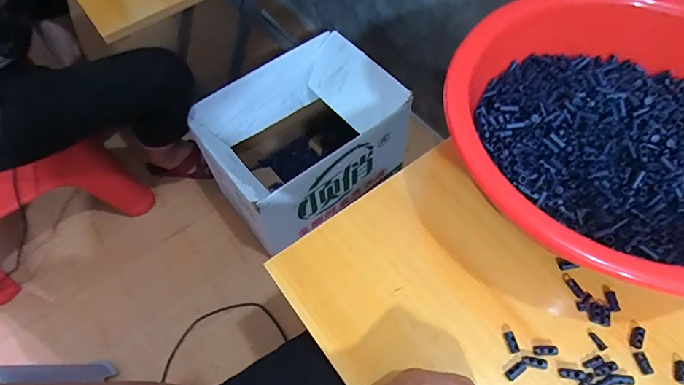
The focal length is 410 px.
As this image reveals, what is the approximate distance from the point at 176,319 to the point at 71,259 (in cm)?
31.2

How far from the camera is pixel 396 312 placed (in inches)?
15.35

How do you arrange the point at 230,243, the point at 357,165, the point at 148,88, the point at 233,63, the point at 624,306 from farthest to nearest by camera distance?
the point at 233,63 > the point at 230,243 > the point at 357,165 > the point at 148,88 > the point at 624,306

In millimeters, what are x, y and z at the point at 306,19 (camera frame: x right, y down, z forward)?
(-122, -595, 1425)

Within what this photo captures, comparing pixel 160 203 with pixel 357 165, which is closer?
pixel 357 165

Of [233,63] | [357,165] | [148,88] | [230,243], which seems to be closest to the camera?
[148,88]

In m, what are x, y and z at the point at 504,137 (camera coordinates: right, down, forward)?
(0.161, -0.055, 0.411)

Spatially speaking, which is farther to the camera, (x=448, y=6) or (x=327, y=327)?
(x=448, y=6)

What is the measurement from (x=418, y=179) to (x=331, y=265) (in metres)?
0.14

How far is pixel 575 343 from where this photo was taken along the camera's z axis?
0.37 m

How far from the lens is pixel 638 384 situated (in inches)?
13.76

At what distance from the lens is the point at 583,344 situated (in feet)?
1.20

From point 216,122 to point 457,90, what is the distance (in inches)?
24.70

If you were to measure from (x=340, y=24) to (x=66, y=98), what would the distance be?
2.695ft

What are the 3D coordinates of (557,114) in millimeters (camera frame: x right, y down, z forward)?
(213, -77, 410)

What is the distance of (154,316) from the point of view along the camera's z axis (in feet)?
2.96

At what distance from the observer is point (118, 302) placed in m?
0.93

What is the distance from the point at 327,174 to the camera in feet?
2.61

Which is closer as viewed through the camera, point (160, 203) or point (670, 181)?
point (670, 181)

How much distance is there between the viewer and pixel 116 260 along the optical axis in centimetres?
97.8

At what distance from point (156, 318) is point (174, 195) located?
0.968 ft

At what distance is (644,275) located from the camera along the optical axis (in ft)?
0.99

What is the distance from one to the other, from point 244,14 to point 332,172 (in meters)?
0.46
